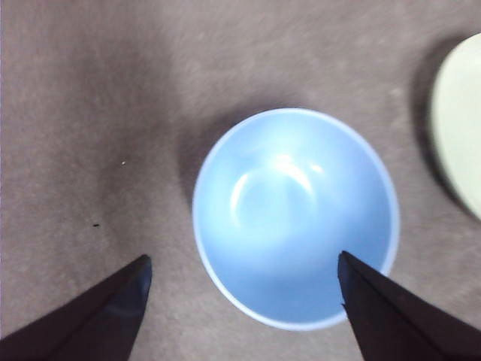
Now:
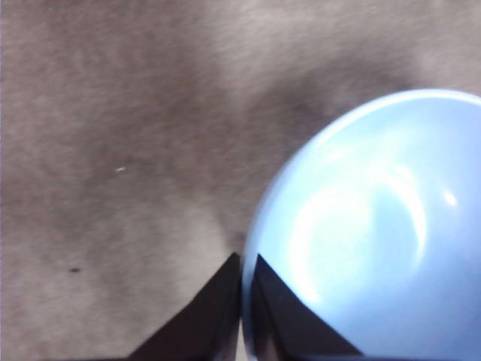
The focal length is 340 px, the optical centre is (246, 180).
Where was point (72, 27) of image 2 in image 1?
[95, 83]
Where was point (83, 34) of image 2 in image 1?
[101, 87]
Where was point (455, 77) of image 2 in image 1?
[329, 103]
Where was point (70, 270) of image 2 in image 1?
[93, 225]
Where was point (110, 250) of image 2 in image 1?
[118, 213]
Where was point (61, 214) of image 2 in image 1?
[87, 191]
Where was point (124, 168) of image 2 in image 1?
[126, 162]
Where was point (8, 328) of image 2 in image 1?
[52, 263]
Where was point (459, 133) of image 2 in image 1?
[316, 127]
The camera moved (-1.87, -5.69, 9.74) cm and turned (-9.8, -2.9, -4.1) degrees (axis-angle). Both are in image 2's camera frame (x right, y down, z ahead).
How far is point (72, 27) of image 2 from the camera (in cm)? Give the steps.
In image 1: (95, 83)
Lens distortion: small
Without the rotation = (95, 83) rotated by (9.8, 2.9, 4.1) degrees = (115, 8)
Disparity in x = 115 - 72 = 43 px
Pixels from centre = 115 - 246 = -131 px
Depth = (focal length · move right - pixels from centre · move ahead) / disparity = (340 · (-1.87) - (-131) · 9.74) / 43 = (-635.8 - (-1275.94)) / 43 = 640.14 / 43 = 14.9 cm
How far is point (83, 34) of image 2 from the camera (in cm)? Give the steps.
In image 1: (101, 87)
Lens distortion: small
Without the rotation = (101, 87) rotated by (9.8, 2.9, 4.1) degrees = (121, 13)
Disparity in x = 121 - 83 = 38 px
Pixels from centre = 121 - 246 = -125 px
Depth = (focal length · move right - pixels from centre · move ahead) / disparity = (340 · (-1.87) - (-125) · 9.74) / 38 = (-635.8 - (-1217.5)) / 38 = 581.7 / 38 = 15.3 cm
